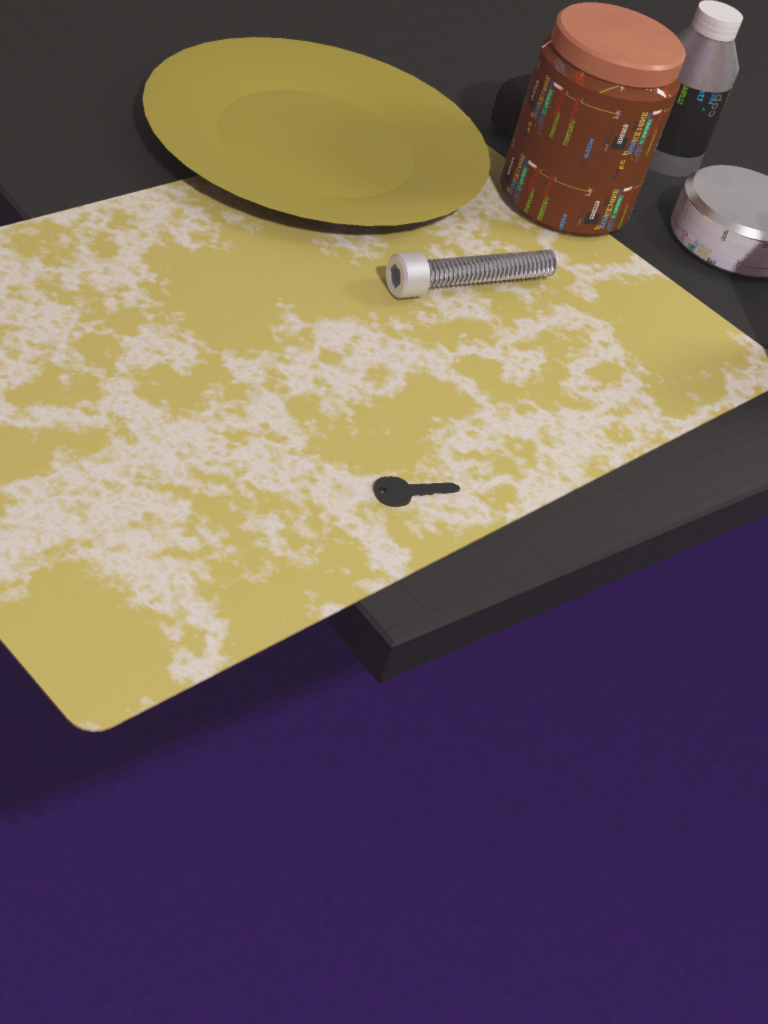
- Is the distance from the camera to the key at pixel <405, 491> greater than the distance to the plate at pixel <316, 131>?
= no
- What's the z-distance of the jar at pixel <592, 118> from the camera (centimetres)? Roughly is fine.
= 89
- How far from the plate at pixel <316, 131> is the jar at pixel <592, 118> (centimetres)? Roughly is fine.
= 18
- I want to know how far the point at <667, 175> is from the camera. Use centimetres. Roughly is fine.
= 104
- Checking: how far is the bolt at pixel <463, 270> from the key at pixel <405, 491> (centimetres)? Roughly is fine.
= 18
